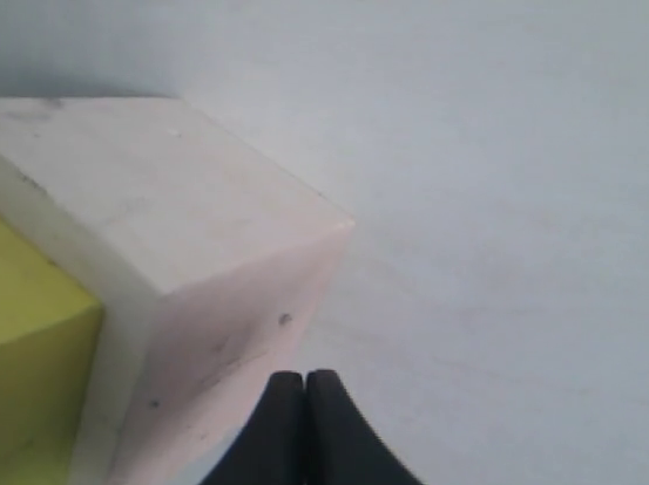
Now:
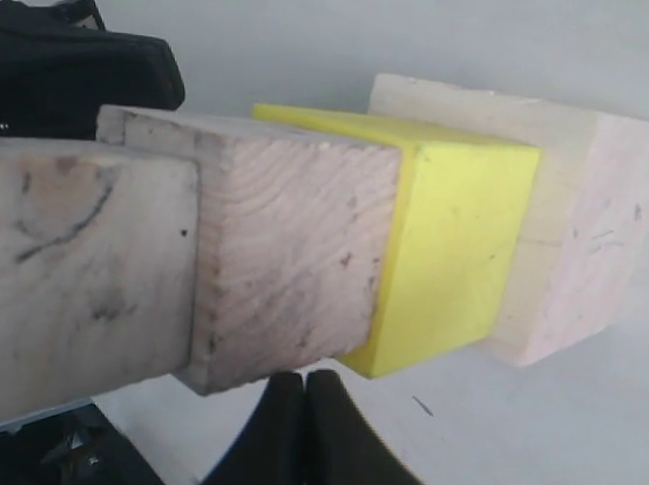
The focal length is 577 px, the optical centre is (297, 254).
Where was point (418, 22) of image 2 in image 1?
[46, 48]
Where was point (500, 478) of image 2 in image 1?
out of view
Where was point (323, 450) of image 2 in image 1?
on the gripper
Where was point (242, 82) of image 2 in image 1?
out of view
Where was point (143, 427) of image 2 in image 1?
out of view
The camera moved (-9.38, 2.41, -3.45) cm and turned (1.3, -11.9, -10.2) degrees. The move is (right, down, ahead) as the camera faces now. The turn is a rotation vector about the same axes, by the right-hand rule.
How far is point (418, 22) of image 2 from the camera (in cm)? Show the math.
In image 1: (46, 48)
Lens distortion: small
With the camera's turn undone = (46, 48) rotated by (-1.3, 11.9, 10.2) degrees = (215, 46)
Parallax in x = 215 - 418 = -203 px
Pixels from centre = 215 - 297 = -82 px
Depth = (focal length * move right - pixels from centre * move ahead) / parallax = (577 * (-9.38) - (-82) * (-3.45)) / (-203) = (-5412.26 - 282.9) / (-203) = -5695.16 / (-203) = 28.1 cm
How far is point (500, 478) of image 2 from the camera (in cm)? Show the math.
In image 1: out of view, so can't triangulate
Depth: about 27.7 cm
